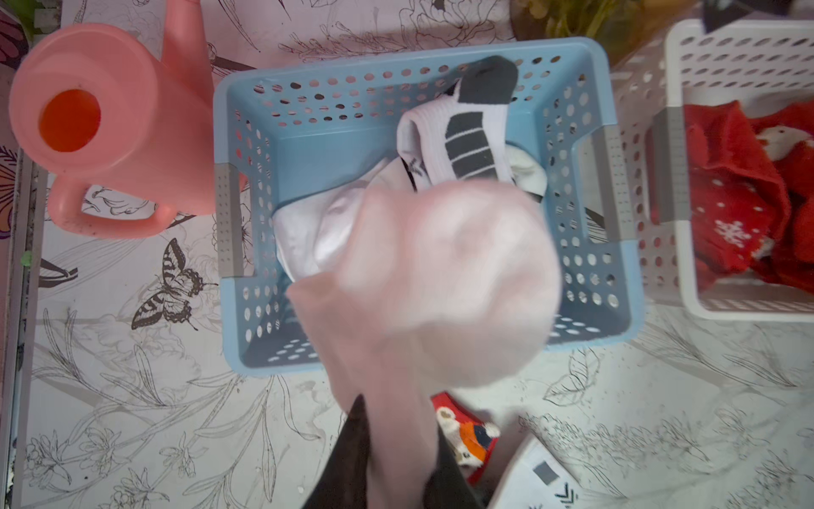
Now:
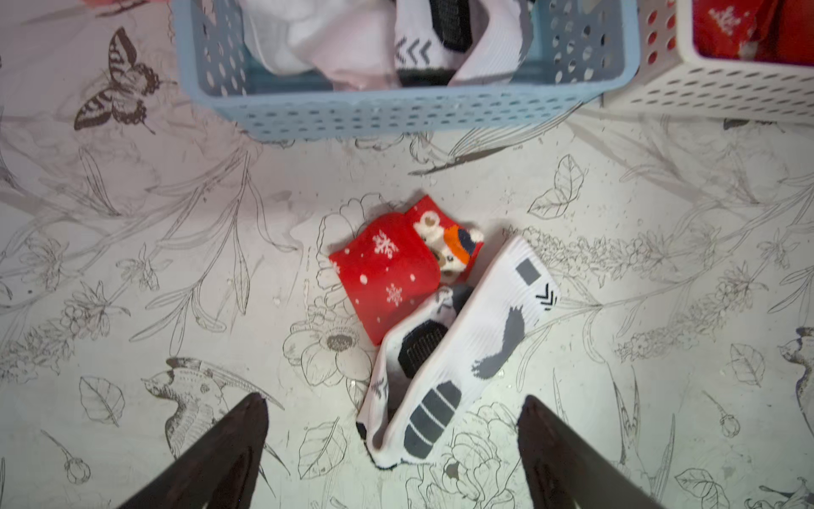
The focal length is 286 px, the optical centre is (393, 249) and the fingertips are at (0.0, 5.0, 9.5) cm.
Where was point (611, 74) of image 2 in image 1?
[618, 330]
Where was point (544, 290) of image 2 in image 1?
[564, 489]
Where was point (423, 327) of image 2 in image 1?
out of view
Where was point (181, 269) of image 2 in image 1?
[215, 457]
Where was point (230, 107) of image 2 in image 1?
[263, 374]
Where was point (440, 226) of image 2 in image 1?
[456, 420]
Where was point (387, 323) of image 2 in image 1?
out of view
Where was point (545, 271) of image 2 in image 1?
[563, 471]
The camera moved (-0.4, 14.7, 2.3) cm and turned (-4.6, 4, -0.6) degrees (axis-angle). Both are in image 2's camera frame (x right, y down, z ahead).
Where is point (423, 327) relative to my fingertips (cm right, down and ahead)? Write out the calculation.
In image 1: out of view, so can't triangulate
Depth by eye ≈ 22.7 cm
Right of the camera ≈ 2.4 cm
Down from the camera ≈ 5.8 cm
From the fingertips = (right, down, depth) - fingertips = (2.4, 5.8, 22.7) - (0.0, 5.0, 9.5) = (2.4, 0.8, 13.2) cm
Between the fingers? no
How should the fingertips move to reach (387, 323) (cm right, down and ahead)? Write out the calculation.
In image 1: out of view, so can't triangulate
Depth by eye ≈ 23.5 cm
Right of the camera ≈ -0.5 cm
Down from the camera ≈ 5.7 cm
From the fingertips = (right, down, depth) - fingertips = (-0.5, 5.7, 23.5) - (0.0, 5.0, 9.5) = (-0.5, 0.7, 14.0) cm
Between the fingers? no
